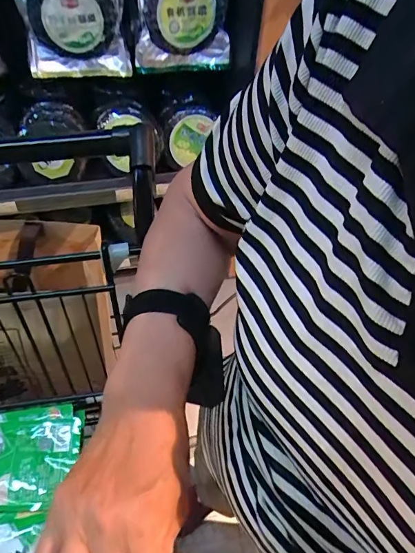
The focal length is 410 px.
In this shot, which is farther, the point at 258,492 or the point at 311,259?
the point at 258,492

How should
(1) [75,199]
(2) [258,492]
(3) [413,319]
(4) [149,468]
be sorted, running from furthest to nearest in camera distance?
(1) [75,199] > (2) [258,492] > (4) [149,468] > (3) [413,319]

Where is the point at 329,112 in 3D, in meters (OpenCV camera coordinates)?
(0.064, -0.086, 0.218)

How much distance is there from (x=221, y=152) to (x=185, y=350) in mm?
150

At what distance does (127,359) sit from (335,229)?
0.157m

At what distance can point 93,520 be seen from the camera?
8.12 inches

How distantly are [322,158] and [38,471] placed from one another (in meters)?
0.487

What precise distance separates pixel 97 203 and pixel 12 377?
83.2 cm

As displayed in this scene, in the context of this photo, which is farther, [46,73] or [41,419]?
[46,73]

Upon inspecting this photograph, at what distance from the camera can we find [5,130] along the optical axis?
134.4cm

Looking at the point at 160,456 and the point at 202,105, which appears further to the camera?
the point at 202,105

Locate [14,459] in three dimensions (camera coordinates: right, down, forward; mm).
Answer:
(-241, 229, 492)

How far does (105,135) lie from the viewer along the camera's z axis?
17.04 inches

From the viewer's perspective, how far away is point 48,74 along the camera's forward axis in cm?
107.2

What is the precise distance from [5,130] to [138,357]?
1.350 m

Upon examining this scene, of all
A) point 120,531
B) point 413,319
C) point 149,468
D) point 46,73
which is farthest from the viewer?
point 46,73

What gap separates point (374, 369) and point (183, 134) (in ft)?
3.554

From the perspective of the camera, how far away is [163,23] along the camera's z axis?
943 millimetres

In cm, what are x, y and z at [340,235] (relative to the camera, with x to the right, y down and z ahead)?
(6.7, -2.0, 20.8)

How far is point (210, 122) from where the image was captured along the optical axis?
47.54 inches

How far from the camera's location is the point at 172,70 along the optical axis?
1047 millimetres

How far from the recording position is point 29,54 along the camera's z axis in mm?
965

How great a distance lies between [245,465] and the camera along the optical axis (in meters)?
0.373
